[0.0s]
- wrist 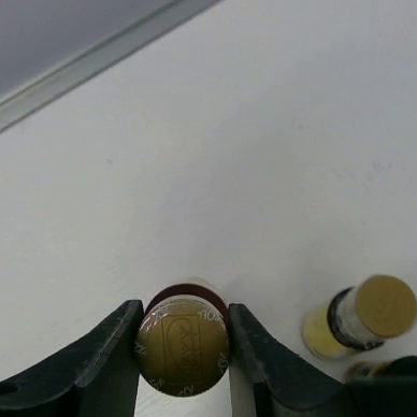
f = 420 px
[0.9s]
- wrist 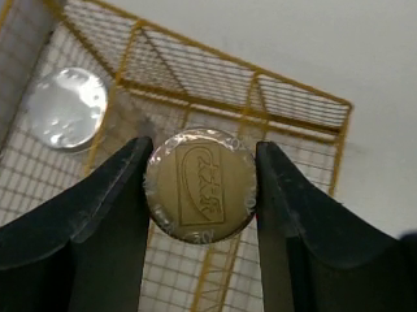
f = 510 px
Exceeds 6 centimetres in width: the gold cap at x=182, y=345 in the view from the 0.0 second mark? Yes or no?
no

